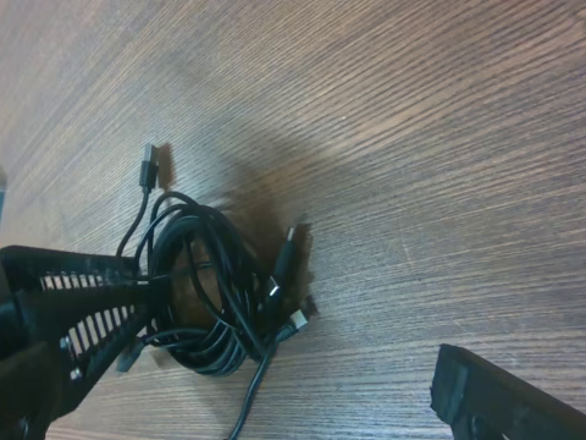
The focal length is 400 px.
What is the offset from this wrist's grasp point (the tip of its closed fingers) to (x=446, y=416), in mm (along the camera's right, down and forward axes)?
(45, 11, 1)

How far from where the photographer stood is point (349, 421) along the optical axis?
0.610 ft

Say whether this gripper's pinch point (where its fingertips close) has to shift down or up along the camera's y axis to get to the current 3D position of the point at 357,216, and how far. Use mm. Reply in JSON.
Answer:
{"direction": "up", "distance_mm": 36}

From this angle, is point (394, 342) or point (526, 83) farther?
point (394, 342)

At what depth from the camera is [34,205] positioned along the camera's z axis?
373 mm

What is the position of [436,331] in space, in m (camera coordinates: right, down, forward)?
(0.057, 0.045, 0.165)

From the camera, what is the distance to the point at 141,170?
10.23 inches

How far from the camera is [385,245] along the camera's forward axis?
176 mm

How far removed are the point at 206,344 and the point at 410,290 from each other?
0.378 feet

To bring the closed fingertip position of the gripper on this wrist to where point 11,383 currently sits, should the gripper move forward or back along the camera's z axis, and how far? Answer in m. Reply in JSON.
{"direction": "back", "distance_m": 0.024}

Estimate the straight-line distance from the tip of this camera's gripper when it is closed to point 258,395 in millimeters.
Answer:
136

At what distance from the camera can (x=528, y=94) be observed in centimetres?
14.7

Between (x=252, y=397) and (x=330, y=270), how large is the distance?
8.8 centimetres

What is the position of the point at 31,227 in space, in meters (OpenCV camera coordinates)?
(-0.268, 0.008, 0.379)

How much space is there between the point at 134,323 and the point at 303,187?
122 mm

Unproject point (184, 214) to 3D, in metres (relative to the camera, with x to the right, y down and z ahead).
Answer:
(-0.062, -0.003, 0.222)

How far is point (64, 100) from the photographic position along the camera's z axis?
13.21 inches

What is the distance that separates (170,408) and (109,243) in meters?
0.130

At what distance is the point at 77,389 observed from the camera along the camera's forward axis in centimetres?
19.0

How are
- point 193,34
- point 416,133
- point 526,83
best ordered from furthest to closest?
1. point 193,34
2. point 416,133
3. point 526,83

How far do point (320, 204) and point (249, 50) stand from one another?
9.6 centimetres

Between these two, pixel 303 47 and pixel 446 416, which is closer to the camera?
pixel 446 416

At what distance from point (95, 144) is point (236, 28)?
0.160 meters

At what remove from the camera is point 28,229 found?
38.1cm

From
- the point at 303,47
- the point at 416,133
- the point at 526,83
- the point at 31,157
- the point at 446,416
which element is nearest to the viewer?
the point at 446,416

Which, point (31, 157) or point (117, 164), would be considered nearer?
point (117, 164)

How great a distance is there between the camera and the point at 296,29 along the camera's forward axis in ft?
0.655
